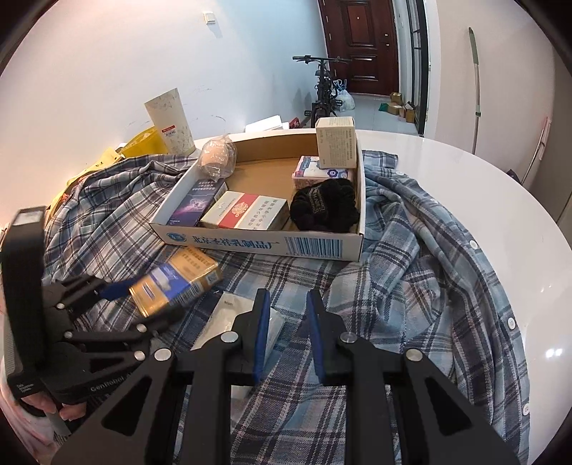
How much farther point (163, 166) is than point (178, 192) from the camera: 8 cm.
The vector from point (203, 151) to the table at pixel (465, 186) has a length of 40 cm.
The table at pixel (465, 186) appears at a camera distance of 24 cm.
When point (203, 151) and point (340, 109) are compared by camera distance, the farther is point (340, 109).
In camera coordinates, point (293, 321) has a depth of 17 cm.
Measured from the camera, the closer of point (276, 381) and point (304, 330) is point (276, 381).
Measured point to point, point (293, 321) and point (178, 192) are 23 cm apart.
